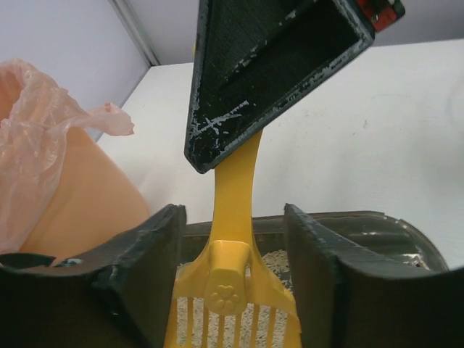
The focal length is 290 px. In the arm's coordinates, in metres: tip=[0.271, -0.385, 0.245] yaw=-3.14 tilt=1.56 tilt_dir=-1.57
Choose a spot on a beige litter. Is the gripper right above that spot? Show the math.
Beige litter: pixel (276, 260)
Spot straight below the gripper: (232, 211)
Gap right in the image ≈ -0.008 m (measured in the arm's xy plane; from this camera angle, the point appears right of the landing spot)
Gap up in the image ≈ 0.053 m (measured in the arm's xy plane; from this camera angle, the point appears below the landing spot)
Image right, in the arm's axes = (cos(yaw), sin(yaw)) = (cos(-3.14), sin(-3.14)) = (-1.000, -0.002)
Image up, in the arm's axes = (-sin(yaw), cos(yaw)) = (0.002, -1.000)
Move = gap right · image right + gap up · image up = -0.008 · (-1.000, -0.002) + 0.053 · (0.002, -1.000) = (0.008, -0.053) m
New position = tip + move = (0.271, -0.385) + (0.008, -0.053) = (0.279, -0.438) m
Length of the move = √(0.008² + (-0.053)²) = 0.054 m
Lined up (within 0.02 m)? 0.054 ≥ 0.02, so no
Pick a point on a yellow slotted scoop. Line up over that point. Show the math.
Yellow slotted scoop: pixel (214, 278)
Spot straight below the gripper: (232, 211)
Gap right in the image ≈ -0.008 m
Gap up in the image ≈ -0.034 m
Image right, in the arm's axes = (cos(yaw), sin(yaw)) = (cos(-3.14), sin(-3.14)) = (-1.000, -0.002)
Image up, in the arm's axes = (-sin(yaw), cos(yaw)) = (0.002, -1.000)
Move = gap right · image right + gap up · image up = -0.008 · (-1.000, -0.002) + (-0.034) · (0.002, -1.000) = (0.008, 0.034) m
New position = tip + move = (0.271, -0.385) + (0.008, 0.034) = (0.279, -0.351) m
Length of the move = √(0.008² + 0.034²) = 0.035 m
Lined up before the move (within 0.02 m)? 0.035 ≥ 0.02, so no
